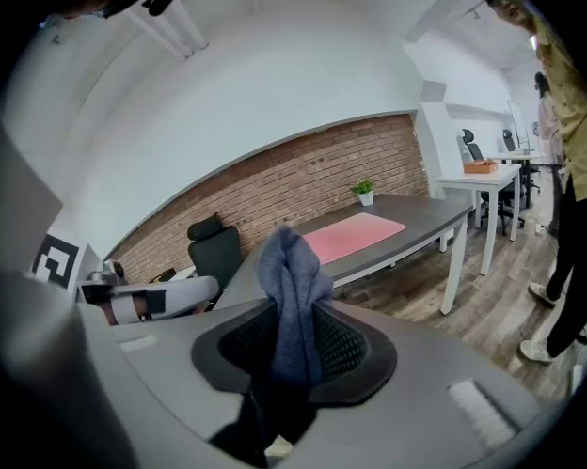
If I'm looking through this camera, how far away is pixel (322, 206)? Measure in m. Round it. ~1.16 metres
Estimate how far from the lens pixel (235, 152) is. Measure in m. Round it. ~0.92 metres
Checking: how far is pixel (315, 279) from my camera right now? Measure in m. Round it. ~0.11 metres
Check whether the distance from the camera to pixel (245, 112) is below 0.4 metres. No
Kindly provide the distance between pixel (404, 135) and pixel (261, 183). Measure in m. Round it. ~1.42 metres
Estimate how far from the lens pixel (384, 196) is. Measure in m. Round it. ~1.01 metres
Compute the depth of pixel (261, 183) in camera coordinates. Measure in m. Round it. ~1.11 metres
